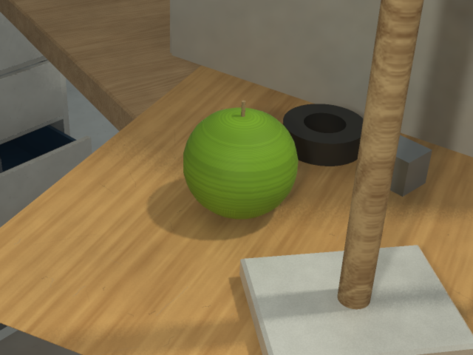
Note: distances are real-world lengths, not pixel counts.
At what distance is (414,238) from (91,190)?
21.7 centimetres

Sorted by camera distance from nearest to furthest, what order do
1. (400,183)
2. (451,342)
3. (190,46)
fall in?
(451,342) → (400,183) → (190,46)

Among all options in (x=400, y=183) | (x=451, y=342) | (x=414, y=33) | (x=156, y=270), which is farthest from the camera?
(x=400, y=183)

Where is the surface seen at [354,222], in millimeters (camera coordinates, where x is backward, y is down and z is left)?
(-390, 23, -59)

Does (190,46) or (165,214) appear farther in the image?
(190,46)

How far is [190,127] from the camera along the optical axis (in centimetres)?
60.9

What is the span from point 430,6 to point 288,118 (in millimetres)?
130

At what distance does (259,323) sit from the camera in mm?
407

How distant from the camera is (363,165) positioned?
14.64 inches

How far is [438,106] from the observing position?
0.587 metres

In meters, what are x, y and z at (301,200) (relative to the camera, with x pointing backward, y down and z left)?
(-0.529, 0.016, -0.044)

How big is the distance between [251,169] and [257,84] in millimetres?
228

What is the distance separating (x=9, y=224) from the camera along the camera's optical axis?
49.1cm

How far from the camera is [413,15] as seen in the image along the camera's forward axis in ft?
1.080

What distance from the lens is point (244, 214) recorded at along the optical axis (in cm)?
48.5

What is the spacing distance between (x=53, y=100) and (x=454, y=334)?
1.287m

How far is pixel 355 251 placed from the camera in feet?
1.302

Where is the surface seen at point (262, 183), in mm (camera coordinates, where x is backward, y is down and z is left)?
(-469, 4, -16)

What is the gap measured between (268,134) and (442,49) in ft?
0.567

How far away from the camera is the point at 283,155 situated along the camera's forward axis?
0.476 meters

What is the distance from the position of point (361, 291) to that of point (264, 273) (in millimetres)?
57

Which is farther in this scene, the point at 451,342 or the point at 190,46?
the point at 190,46
